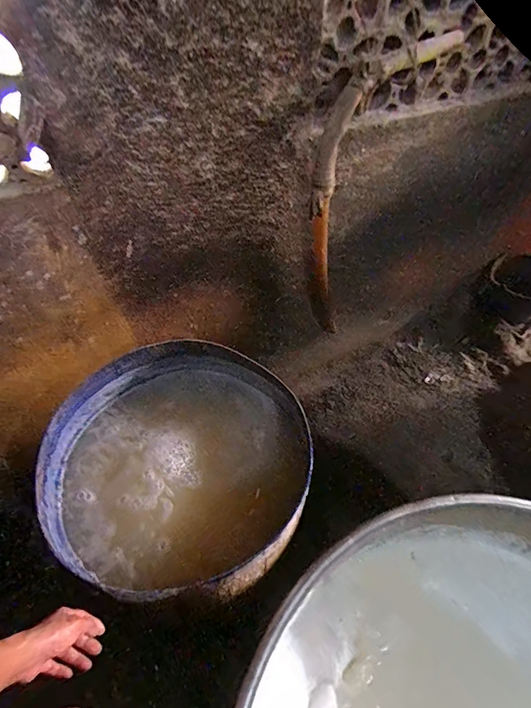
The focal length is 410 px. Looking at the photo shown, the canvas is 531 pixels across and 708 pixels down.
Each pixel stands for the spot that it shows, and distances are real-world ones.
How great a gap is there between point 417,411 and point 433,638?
112.1 cm

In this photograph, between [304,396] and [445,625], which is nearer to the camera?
[445,625]

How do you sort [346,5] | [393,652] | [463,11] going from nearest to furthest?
[393,652], [346,5], [463,11]

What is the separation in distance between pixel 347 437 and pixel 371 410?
152 mm

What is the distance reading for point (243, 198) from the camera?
104.9 cm

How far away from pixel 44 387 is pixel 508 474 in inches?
56.12

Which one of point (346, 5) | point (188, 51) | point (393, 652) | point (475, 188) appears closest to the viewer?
point (393, 652)

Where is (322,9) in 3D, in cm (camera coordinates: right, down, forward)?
(12.4, -74.3, 89.5)

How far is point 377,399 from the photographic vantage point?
5.593 ft

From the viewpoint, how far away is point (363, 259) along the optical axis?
1.548m

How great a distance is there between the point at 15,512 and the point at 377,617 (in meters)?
0.661

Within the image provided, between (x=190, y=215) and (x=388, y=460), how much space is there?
3.895 feet

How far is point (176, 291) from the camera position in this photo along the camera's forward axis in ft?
3.973

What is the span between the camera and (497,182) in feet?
5.290

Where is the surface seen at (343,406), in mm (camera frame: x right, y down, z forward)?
(322, 215, 1682)

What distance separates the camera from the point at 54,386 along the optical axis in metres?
1.128

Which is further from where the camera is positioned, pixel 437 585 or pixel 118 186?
pixel 118 186

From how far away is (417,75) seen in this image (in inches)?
44.09

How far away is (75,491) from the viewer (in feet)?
2.877

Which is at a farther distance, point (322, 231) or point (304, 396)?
point (304, 396)

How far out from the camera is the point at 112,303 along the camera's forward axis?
107.9 centimetres

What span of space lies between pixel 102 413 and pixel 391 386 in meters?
1.182

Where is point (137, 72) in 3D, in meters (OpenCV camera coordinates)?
(-0.247, -0.544, 0.796)
